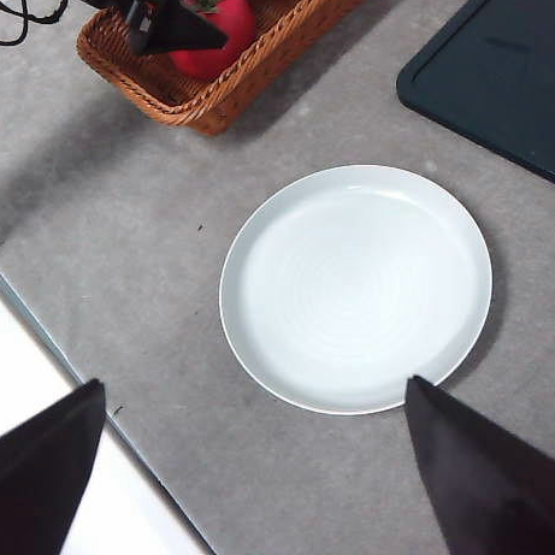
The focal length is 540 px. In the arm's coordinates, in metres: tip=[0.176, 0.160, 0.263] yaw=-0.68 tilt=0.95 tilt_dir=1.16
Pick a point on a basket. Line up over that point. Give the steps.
Basket: at (223, 98)
Going straight down, the gripper lands at: (397, 513)
Gap right in the image ≈ -0.091 m
Gap up in the image ≈ 0.300 m
Image right, in the arm's axes = (cos(yaw), sin(yaw)) = (cos(-0.68), sin(-0.68)) = (0.778, -0.629)
Image up, in the arm's axes = (-sin(yaw), cos(yaw)) = (0.629, 0.778)
Move = gap right * image right + gap up * image up = -0.091 * (0.778, -0.629) + 0.300 * (0.629, 0.778) = (0.118, 0.291) m
Target = tip + move = (0.176, 0.160) + (0.118, 0.291) = (0.294, 0.451) m
Length of the move = sqrt(0.118^2 + 0.291^2) = 0.314 m
Lined up already (within 0.02 m)? 0.314 >= 0.02, so no
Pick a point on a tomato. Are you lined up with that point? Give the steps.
Tomato: at (238, 24)
Going straight down, the gripper lands at: (397, 513)
Gap right in the image ≈ -0.079 m
Gap up in the image ≈ 0.384 m
Image right, in the arm's axes = (cos(yaw), sin(yaw)) = (cos(-0.68), sin(-0.68)) = (0.778, -0.629)
Image up, in the arm's axes = (-sin(yaw), cos(yaw)) = (0.629, 0.778)
Move = gap right * image right + gap up * image up = -0.079 * (0.778, -0.629) + 0.384 * (0.629, 0.778) = (0.180, 0.348) m
Target = tip + move = (0.176, 0.160) + (0.180, 0.348) = (0.356, 0.508) m
Length of the move = sqrt(0.180^2 + 0.348^2) = 0.392 m
Lined up (within 0.02 m)? 0.392 >= 0.02, so no
